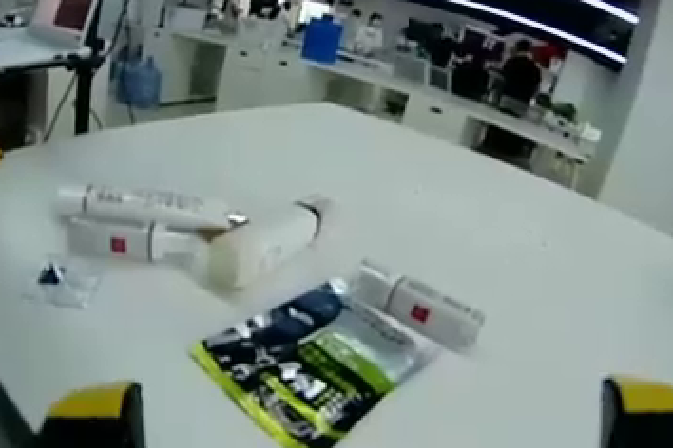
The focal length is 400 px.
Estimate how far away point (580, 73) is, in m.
4.69
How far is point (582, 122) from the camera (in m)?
4.84
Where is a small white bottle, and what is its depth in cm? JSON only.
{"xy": [246, 253], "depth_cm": 31.4}
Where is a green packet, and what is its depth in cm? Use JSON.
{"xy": [312, 363], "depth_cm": 26.0}
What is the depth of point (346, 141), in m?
0.86
